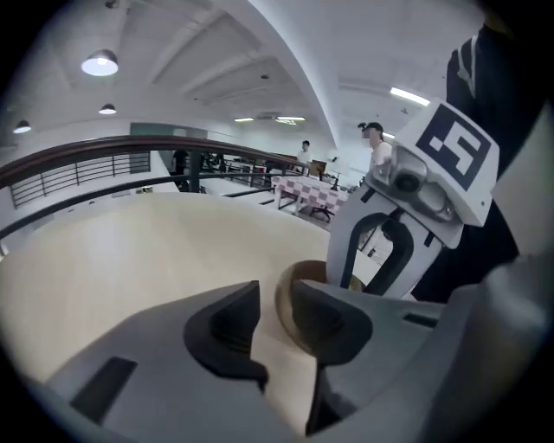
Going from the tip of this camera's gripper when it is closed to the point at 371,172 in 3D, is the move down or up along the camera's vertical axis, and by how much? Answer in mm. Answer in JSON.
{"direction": "up", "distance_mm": 95}

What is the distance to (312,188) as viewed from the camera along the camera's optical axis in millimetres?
1296

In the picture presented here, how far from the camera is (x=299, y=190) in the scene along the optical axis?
135.2 cm

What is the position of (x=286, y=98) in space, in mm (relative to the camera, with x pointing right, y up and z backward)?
(330, 4478, -3771)

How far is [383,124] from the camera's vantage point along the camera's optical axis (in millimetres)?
3165

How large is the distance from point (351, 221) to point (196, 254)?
0.760 feet

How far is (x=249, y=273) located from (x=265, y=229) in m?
0.150

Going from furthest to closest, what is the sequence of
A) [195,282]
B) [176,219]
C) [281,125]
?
1. [281,125]
2. [176,219]
3. [195,282]

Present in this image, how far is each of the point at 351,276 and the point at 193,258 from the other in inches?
8.83

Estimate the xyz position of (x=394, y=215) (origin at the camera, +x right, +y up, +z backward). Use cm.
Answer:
(10.2, 0.4, -9.1)

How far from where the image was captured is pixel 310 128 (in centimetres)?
510.2

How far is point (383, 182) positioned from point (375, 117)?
5506mm

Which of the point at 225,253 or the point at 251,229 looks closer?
the point at 225,253

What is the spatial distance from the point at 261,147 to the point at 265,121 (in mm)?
1321

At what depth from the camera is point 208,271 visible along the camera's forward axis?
7.06 inches

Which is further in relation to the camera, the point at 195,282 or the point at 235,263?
the point at 235,263

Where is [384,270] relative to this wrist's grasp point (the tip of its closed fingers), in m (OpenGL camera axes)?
(0.092, 0.006, 0.013)

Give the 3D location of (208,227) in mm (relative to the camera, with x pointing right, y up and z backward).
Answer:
(-158, -19, -281)

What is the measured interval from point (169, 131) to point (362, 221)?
239.23 inches

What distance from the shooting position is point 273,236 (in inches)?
12.27

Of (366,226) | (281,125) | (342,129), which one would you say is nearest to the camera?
(366,226)

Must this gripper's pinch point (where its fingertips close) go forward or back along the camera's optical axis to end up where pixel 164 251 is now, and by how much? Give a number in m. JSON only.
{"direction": "forward", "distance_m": 0.073}

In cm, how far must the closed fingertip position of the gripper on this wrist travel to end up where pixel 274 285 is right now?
9.1

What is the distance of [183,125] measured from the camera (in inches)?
146.47

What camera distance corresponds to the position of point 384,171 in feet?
0.275

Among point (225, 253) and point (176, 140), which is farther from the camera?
point (176, 140)

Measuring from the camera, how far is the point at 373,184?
0.098 metres
